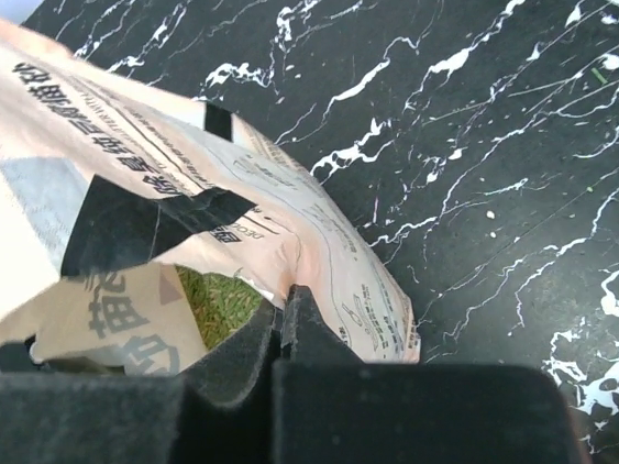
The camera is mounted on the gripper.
(1) Need depth of the point at (136, 12) from the camera. Measure in mm. Answer in a sentence.
Solution: The depth at the point at (136, 12) is 467 mm.
(2) Need depth of the point at (45, 165) from the camera. Measure in mm. Answer in a sentence.
Solution: The depth at the point at (45, 165) is 119 mm.
(3) Need depth of the point at (467, 280) from the camera. Measure in mm. Answer in a sentence.
Solution: The depth at the point at (467, 280) is 305 mm.
